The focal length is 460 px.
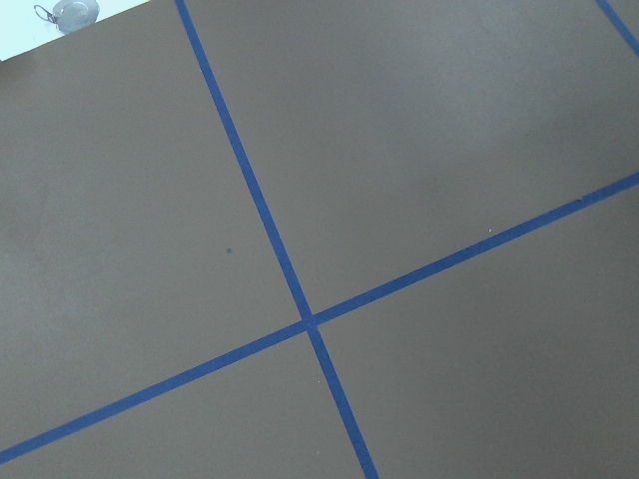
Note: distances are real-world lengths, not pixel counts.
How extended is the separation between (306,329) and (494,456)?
183 mm

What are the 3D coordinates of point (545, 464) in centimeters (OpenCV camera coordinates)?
(17.9, 17.7, 36.6)

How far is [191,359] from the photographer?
1.333 feet

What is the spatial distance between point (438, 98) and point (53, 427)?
465mm

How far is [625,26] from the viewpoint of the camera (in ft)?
1.541

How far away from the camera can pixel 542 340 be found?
15.41 inches

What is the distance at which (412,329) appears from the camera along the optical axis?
401 millimetres

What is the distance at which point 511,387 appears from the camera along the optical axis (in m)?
0.383

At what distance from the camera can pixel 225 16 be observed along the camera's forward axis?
501 millimetres

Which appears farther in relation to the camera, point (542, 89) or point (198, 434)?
point (542, 89)

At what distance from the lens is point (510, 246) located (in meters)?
0.415

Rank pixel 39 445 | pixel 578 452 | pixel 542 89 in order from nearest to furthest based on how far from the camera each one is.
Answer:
pixel 578 452 < pixel 39 445 < pixel 542 89

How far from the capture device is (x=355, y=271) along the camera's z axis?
41.8cm

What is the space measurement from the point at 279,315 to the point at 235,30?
1.012ft

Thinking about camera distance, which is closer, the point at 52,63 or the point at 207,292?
the point at 207,292

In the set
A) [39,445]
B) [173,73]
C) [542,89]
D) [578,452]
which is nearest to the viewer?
[578,452]

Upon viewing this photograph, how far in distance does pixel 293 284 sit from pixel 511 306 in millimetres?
192

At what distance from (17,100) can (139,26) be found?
151 millimetres

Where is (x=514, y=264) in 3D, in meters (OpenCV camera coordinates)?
(0.173, 0.021, 0.410)

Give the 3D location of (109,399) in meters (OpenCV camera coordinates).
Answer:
(-0.182, 0.137, 0.402)

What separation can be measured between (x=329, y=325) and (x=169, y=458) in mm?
173

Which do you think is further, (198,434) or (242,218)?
(242,218)

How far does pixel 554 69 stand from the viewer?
0.459 meters
